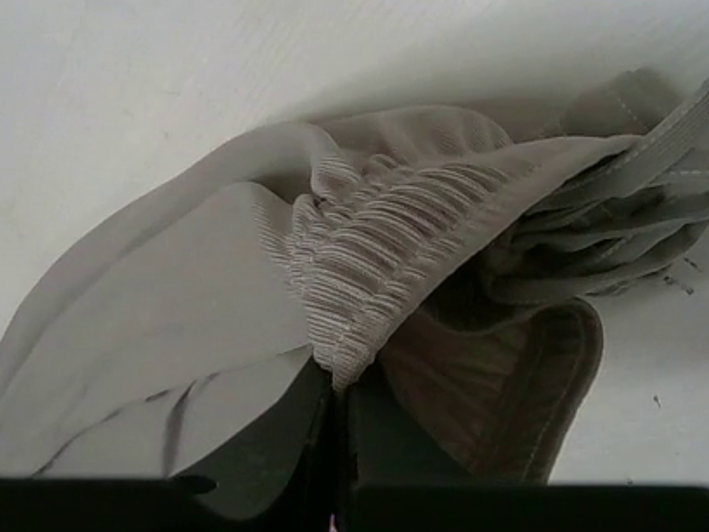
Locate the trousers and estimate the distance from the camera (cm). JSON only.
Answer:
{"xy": [169, 317], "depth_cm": 38.0}

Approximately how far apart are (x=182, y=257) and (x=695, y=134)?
26.4 cm

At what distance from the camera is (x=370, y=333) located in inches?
5.00

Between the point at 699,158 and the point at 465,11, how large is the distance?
9.0 centimetres

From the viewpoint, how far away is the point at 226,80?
0.311m

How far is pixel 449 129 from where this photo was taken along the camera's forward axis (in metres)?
0.226

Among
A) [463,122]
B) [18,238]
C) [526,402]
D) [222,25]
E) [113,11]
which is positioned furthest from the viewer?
[18,238]

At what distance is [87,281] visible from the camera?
43.9 cm

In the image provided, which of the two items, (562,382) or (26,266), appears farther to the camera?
(26,266)

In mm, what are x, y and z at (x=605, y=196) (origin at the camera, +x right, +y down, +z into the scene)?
(69, -19, 184)

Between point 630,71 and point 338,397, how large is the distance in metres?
0.154

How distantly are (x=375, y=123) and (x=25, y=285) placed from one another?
0.409m

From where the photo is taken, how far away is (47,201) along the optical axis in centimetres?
46.2

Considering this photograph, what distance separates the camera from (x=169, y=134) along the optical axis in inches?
13.91

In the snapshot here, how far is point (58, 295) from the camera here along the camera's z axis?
0.464 metres

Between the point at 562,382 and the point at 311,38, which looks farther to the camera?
the point at 311,38

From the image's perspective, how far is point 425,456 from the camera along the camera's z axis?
0.274 feet

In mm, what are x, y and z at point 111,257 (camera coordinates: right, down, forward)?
(-147, -5, 417)
